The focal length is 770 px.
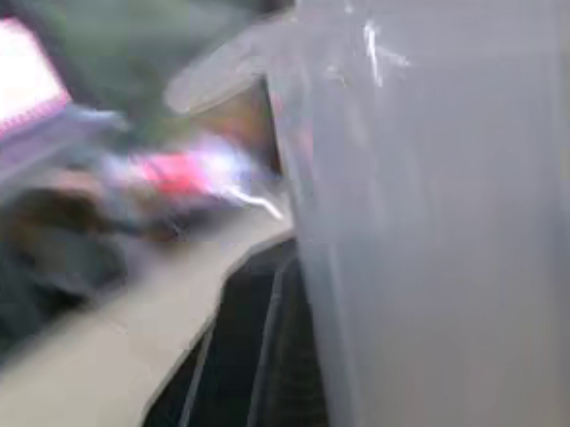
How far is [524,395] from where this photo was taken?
0.252 ft

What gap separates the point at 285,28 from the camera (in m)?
0.078

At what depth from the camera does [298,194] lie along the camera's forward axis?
8.0cm

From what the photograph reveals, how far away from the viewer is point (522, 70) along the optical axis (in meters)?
0.071

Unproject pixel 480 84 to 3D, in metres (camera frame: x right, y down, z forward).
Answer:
(0.018, -0.012, 0.071)

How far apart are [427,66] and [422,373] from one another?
31 mm

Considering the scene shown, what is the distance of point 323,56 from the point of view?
0.074 m

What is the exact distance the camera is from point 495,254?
2.90 inches

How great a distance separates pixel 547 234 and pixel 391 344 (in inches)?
0.76

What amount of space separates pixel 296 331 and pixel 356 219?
0.013 m

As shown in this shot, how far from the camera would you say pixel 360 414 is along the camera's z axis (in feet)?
0.266

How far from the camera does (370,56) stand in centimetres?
7.2

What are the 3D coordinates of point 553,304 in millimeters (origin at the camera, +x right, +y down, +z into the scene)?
(27, 9, 75)

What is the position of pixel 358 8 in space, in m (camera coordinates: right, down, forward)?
(0.007, -0.020, 0.073)

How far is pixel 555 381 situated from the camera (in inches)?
3.03

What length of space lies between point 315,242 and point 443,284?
0.045ft
